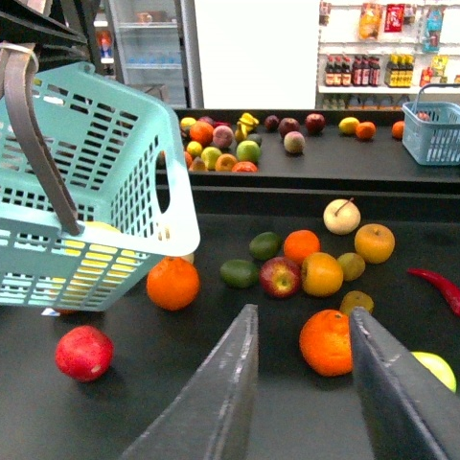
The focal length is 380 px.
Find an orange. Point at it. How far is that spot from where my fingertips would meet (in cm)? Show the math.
Where the fingertips would meet: at (299, 320), depth ≈ 10.0 cm
Orange: at (327, 342), depth ≈ 56.2 cm
Ahead = object depth − fingertip depth = 56.2 − 10.0 = 46.2 cm
Right of the fingertips ≈ 7.8 cm
Down from the fingertips ≈ 13.7 cm
Total distance = √(ahead² + right² + down²) = √(46.2² + 7.8² + 13.7²) = 48.8 cm
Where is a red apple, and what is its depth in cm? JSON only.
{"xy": [281, 277], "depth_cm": 72.1}
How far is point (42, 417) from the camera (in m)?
0.541
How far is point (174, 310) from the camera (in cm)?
71.9
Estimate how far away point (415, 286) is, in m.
0.788
